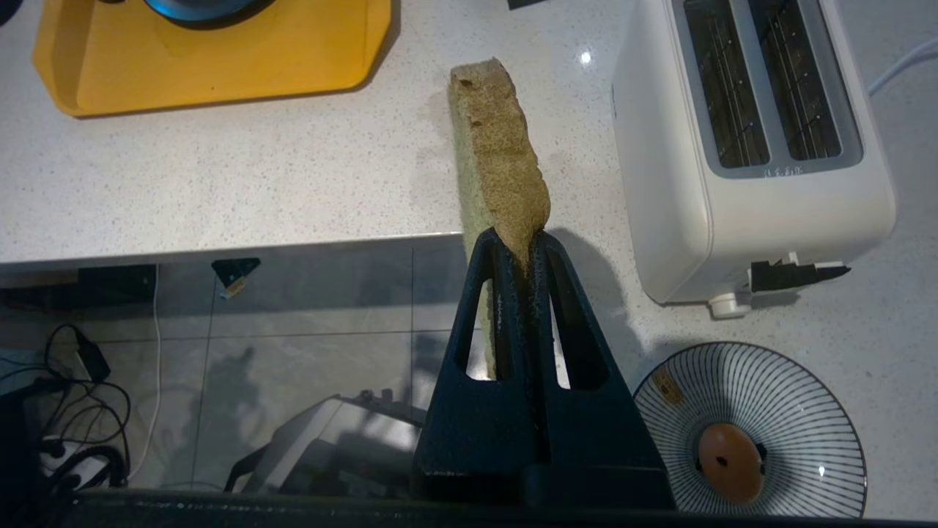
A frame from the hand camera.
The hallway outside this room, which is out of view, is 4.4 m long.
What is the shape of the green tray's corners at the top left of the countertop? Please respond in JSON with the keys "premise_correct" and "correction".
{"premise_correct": false, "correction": "The tray at the top left is yellow-orange, not green; its visible corners are angled."}
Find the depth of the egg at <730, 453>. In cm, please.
35 cm
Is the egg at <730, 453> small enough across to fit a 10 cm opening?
yes
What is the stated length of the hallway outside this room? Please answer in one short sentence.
The hallway is stated to be 4.4 m long.
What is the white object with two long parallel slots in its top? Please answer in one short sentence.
It is a toaster.
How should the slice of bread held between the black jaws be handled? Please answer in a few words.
Grip gently to avoid crushing it.
